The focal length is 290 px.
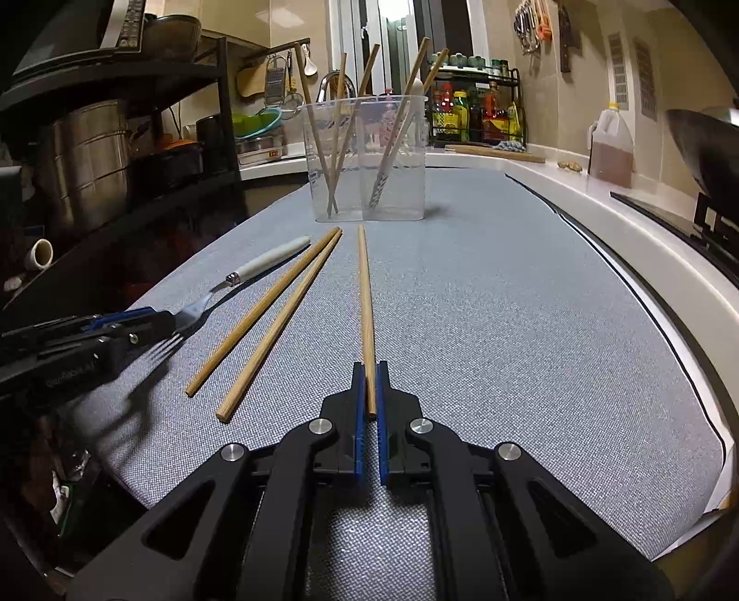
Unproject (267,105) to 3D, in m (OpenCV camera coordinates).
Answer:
(-0.525, -1.018, 1.133)

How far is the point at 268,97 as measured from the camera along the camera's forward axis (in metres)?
1.104

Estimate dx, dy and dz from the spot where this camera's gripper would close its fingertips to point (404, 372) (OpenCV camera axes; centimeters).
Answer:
(1.6, -0.3, 0.7)

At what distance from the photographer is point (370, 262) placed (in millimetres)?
239

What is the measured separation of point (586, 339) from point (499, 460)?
125 millimetres

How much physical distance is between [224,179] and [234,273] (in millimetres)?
709

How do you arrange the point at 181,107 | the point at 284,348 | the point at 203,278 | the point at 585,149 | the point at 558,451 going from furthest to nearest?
the point at 181,107, the point at 585,149, the point at 203,278, the point at 284,348, the point at 558,451

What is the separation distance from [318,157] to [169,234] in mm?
618

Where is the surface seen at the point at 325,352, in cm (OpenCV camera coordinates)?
(-2.4, 2.7, 15.1)

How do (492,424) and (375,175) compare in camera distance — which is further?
(375,175)

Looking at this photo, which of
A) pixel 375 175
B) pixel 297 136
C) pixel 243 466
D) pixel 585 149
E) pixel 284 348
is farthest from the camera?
pixel 297 136

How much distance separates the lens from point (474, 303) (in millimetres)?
181

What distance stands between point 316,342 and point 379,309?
0.047m

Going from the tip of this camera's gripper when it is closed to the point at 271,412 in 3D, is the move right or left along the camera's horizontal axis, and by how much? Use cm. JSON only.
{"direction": "left", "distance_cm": 4.6}

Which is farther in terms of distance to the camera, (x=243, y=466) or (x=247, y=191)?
(x=247, y=191)

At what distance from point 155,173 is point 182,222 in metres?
0.185

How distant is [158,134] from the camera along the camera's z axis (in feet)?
2.309

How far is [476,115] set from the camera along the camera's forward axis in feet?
3.085

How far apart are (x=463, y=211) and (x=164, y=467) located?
0.398 metres

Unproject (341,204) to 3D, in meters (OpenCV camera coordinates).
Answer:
(-0.035, -0.123, 0.339)

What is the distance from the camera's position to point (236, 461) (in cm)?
6.5

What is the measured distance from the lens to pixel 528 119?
2.740ft

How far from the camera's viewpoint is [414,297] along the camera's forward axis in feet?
0.624

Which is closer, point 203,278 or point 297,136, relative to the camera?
point 203,278

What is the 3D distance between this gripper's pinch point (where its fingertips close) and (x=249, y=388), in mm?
62

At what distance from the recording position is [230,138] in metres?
0.707

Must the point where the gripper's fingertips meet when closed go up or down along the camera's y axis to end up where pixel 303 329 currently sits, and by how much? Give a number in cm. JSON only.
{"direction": "up", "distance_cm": 2.0}
